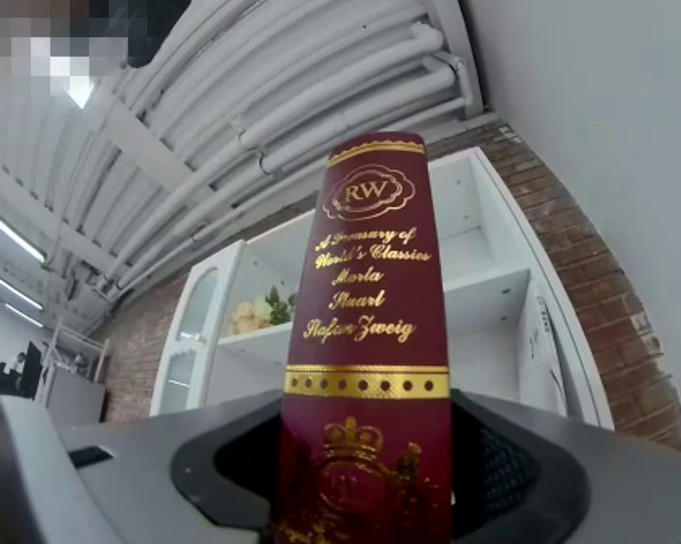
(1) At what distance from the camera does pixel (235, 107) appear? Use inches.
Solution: 51.5 in
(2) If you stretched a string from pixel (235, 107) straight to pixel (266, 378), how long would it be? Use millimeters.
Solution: 1512 mm
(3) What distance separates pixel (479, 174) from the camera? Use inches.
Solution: 17.1 in
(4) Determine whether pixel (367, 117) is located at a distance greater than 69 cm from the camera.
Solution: yes
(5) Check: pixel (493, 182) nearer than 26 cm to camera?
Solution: no
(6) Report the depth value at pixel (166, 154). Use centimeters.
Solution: 149.2 cm
